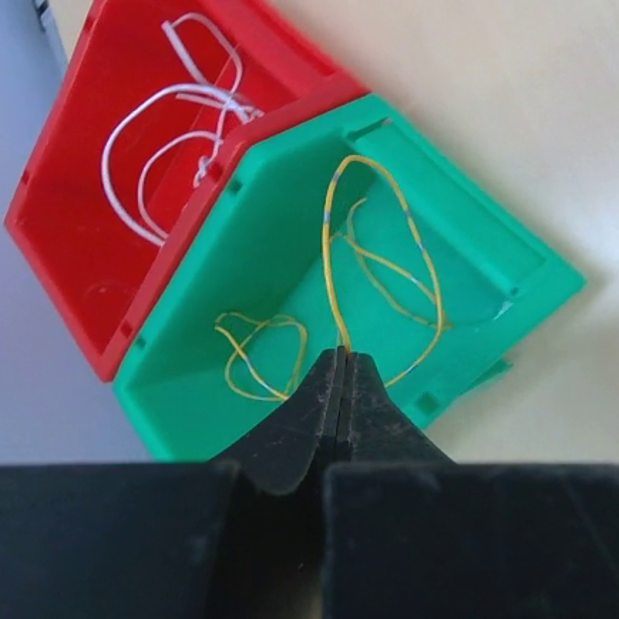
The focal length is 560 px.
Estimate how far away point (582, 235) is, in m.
0.224
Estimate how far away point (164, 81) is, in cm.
29.4
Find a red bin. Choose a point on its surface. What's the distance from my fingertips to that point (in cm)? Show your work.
Where the fingertips would meet: pixel (347, 361), depth ≈ 14.9 cm
Red bin: pixel (104, 275), depth ≈ 29.4 cm
Ahead = object depth - fingertip depth = 29.4 - 14.9 = 14.5 cm
Right of the fingertips ≈ -13.5 cm
Down from the fingertips ≈ -3.0 cm
Total distance = sqrt(ahead^2 + right^2 + down^2) = sqrt(14.5^2 + (-13.5)^2 + (-3.0)^2) = 20.0 cm
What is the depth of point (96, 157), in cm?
30.2
